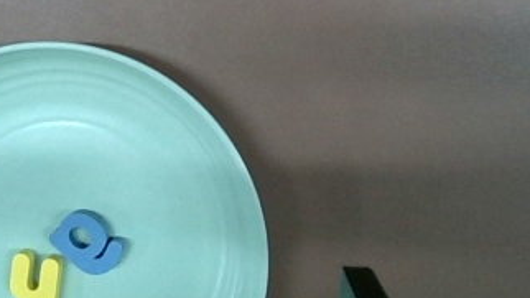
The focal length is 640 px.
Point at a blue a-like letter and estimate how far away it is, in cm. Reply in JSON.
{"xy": [89, 241], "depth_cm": 31.5}
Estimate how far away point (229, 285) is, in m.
0.300
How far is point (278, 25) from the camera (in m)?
0.308
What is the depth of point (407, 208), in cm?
30.9
